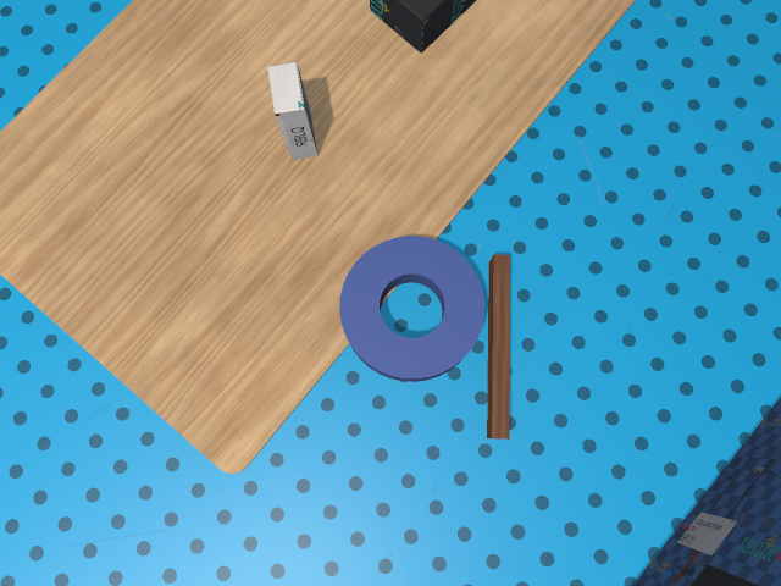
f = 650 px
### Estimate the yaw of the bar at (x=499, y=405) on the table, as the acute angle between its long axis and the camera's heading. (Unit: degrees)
5 deg

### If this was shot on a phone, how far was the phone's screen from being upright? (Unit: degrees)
78 deg

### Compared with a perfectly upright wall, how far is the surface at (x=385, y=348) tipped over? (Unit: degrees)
90 deg

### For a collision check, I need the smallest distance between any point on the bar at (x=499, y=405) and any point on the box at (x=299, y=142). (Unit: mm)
109 mm

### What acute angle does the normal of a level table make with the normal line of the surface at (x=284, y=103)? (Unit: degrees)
1 deg

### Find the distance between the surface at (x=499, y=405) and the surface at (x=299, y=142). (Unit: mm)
167 mm

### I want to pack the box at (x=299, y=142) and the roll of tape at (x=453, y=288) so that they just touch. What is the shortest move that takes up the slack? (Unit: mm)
65 mm

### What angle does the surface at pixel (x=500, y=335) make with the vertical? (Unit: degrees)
90 deg

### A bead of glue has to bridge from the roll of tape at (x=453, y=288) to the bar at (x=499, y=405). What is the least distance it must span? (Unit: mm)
5 mm

